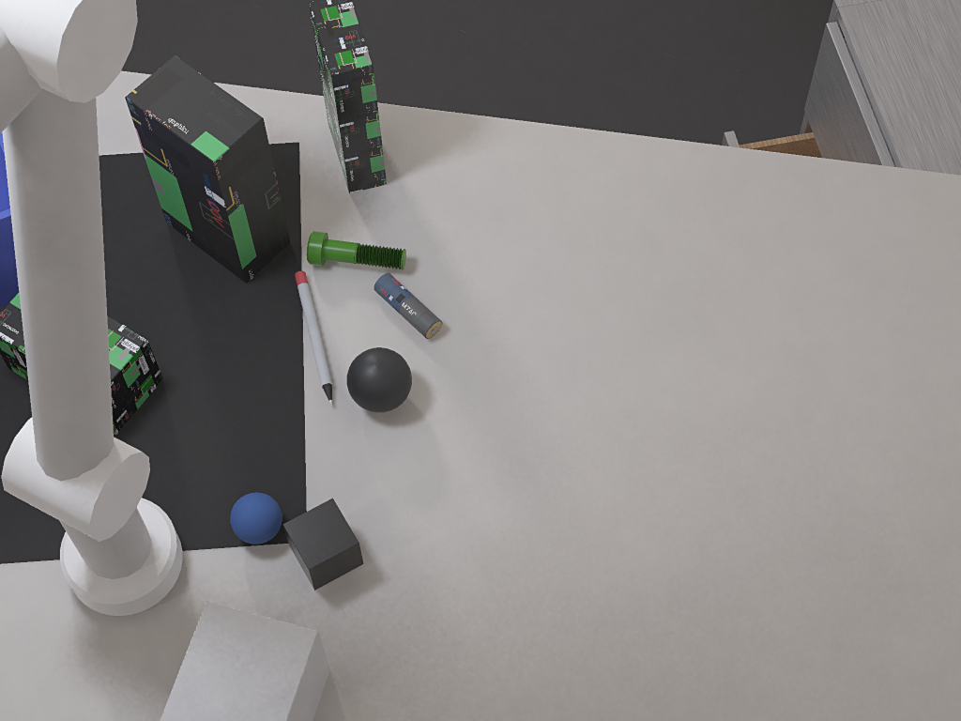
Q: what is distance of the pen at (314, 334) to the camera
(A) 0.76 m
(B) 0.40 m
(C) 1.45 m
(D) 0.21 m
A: C
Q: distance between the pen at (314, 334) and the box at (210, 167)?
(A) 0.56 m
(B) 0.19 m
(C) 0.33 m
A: B
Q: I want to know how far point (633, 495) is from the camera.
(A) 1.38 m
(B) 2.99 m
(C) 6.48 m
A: A
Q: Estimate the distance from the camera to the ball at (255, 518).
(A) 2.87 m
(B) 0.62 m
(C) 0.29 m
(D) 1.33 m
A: D
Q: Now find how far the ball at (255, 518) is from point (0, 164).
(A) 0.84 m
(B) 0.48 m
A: B
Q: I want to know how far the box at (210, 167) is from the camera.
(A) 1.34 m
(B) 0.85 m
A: A
